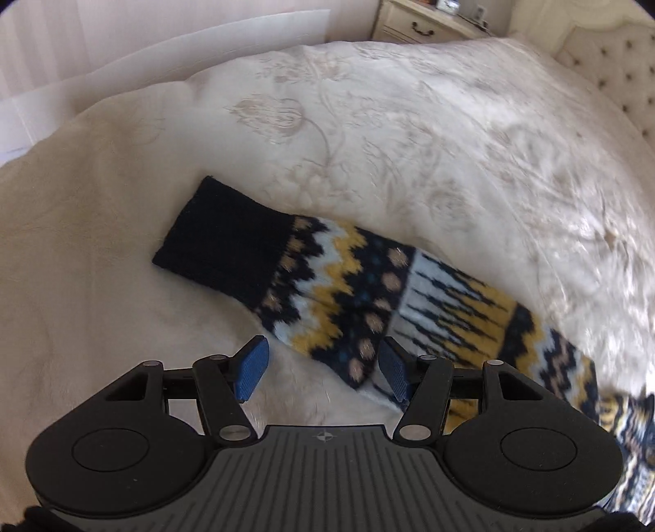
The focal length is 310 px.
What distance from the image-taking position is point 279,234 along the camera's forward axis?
0.21m

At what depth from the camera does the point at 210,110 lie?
257 mm

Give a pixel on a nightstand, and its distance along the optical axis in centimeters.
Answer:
(425, 24), 99.4 centimeters

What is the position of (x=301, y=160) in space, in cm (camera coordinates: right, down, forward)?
(-2.2, -10.7, 27.1)

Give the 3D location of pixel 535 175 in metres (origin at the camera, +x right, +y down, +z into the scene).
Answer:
(0.332, -0.158, 0.383)

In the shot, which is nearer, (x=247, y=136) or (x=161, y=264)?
(x=161, y=264)

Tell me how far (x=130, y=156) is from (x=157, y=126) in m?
0.04

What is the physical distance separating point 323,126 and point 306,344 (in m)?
0.23

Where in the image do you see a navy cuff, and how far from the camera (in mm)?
(225, 249), 190 mm

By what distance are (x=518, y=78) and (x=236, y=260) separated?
0.84m

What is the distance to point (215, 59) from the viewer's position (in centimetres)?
75.8

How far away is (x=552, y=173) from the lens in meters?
0.40

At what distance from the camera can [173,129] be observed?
236mm

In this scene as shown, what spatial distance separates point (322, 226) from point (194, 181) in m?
0.11

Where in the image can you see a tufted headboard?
[614,61]

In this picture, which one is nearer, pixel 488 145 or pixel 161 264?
pixel 161 264

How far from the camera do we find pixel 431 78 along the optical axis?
1.304 ft

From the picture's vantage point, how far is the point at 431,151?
32.8 cm

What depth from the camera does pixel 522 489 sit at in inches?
1.49

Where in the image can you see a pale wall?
(61, 61)
